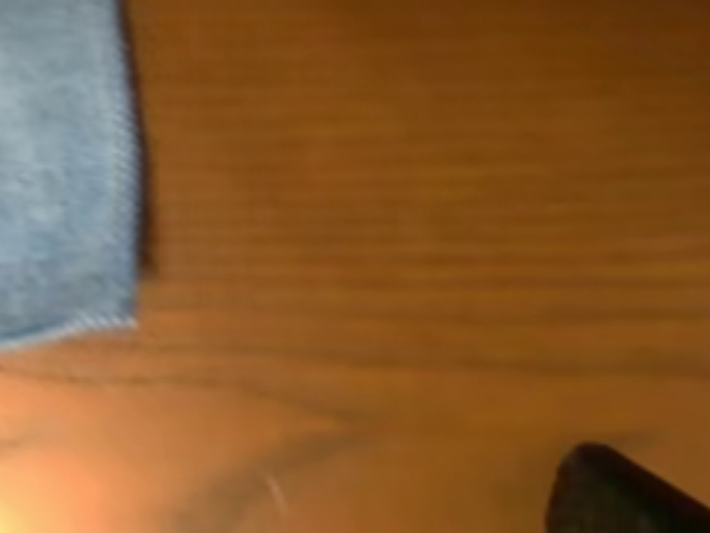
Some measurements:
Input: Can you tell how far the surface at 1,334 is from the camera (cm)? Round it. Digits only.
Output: 24
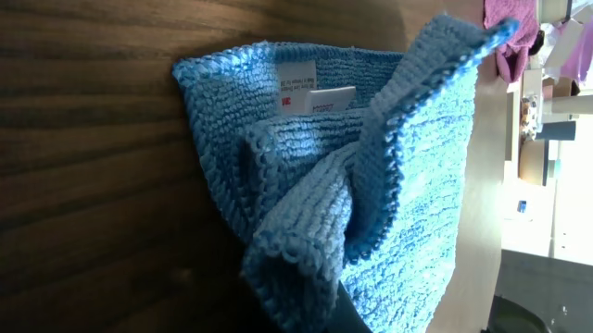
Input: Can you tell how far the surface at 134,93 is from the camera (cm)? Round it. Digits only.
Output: 6
